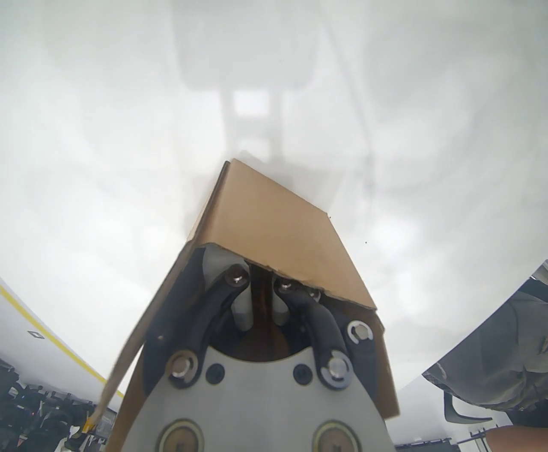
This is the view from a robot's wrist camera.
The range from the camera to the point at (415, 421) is 259 cm.
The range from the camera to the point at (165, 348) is 7 cm.
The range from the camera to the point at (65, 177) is 13 cm.
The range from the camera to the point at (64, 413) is 243 cm.
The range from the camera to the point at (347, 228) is 17 cm.
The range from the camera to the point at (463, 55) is 10 cm.
